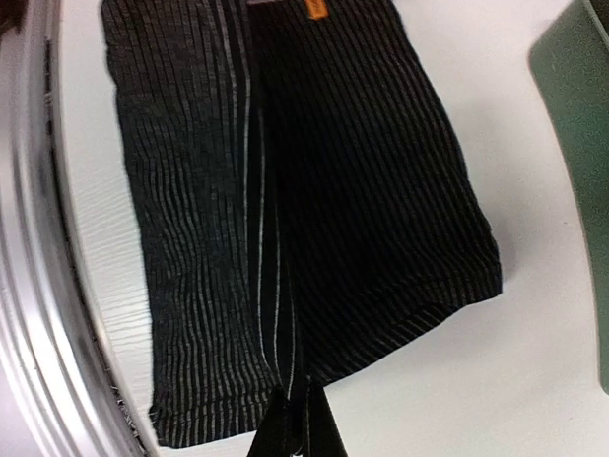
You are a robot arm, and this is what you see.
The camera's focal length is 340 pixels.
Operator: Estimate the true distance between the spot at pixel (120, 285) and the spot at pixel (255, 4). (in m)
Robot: 0.207m.
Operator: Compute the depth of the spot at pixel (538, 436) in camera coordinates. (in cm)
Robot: 18.4cm.
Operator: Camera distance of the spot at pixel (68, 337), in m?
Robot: 0.187m.
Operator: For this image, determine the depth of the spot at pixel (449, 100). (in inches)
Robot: 7.5in.
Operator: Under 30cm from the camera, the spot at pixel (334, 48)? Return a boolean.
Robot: True
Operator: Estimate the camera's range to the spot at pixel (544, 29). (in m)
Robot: 0.190m.
